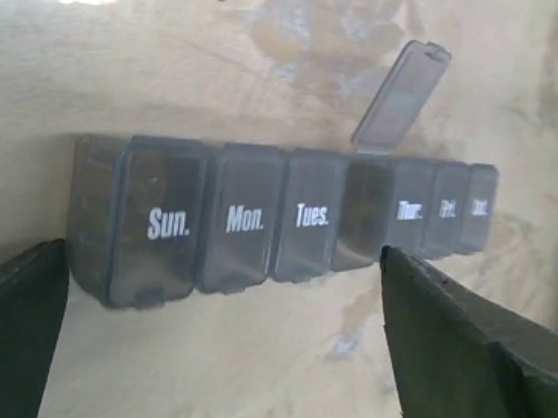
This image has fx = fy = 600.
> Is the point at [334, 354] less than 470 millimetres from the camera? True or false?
true
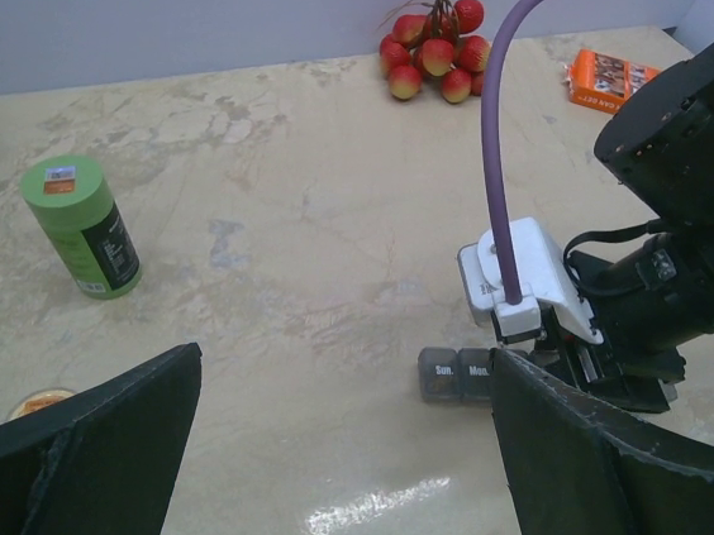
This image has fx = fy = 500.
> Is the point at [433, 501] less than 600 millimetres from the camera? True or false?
true
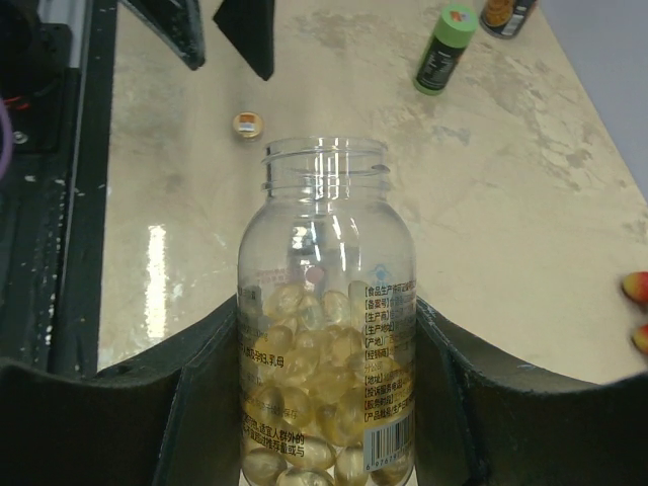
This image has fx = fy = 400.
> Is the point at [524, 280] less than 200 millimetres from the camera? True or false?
false
